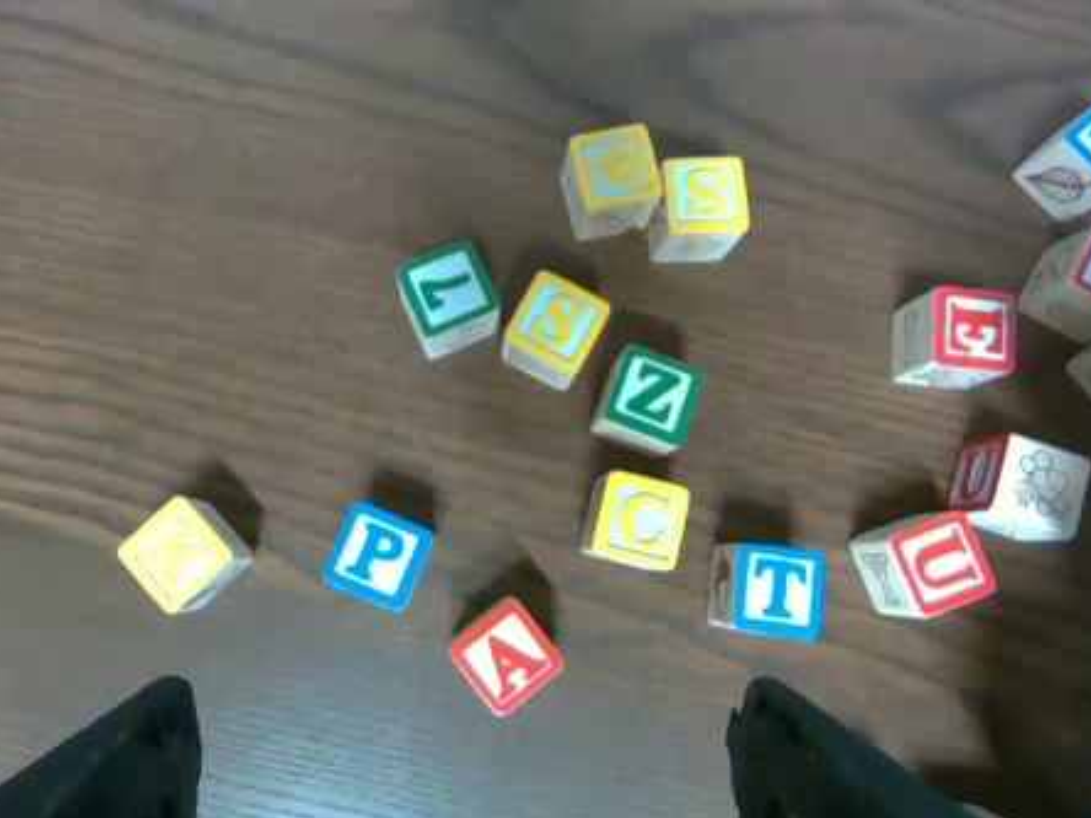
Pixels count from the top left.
**Judging by the image, how wide do you think the yellow cube at (559, 320) is (cm)? A rough figure will do. Return JSON.**
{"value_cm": 3}

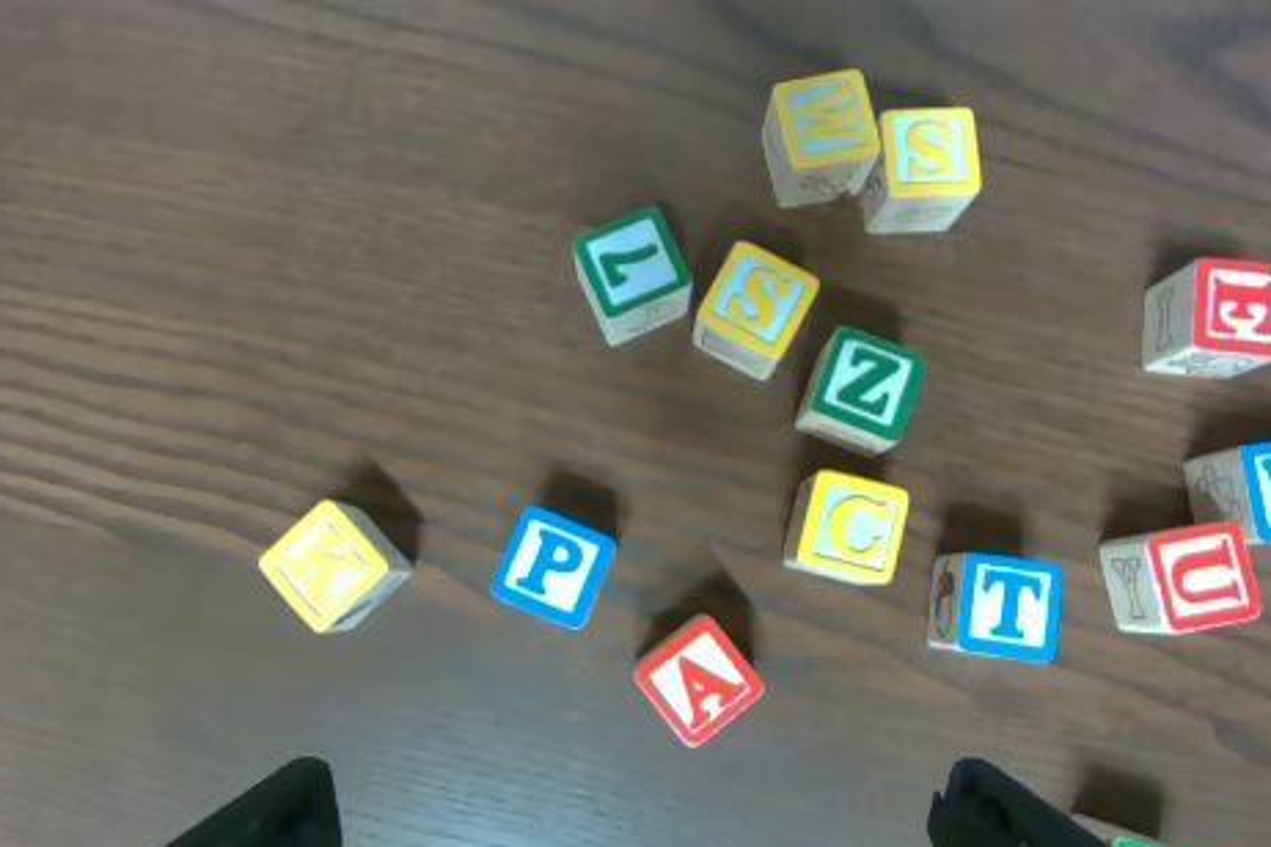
**Judging by the image, how wide do you think the yellow block at (931, 136) is (cm)? A rough figure will do. Return JSON.**
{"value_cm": 3}

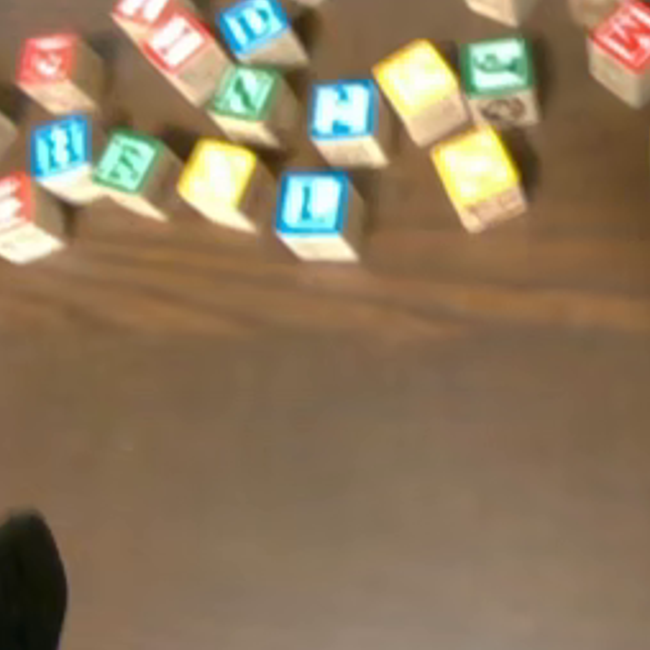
**Judging by the image, how wide do you think the cube at (474, 162) is (cm)? A rough figure will do. Return JSON.**
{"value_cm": 3}

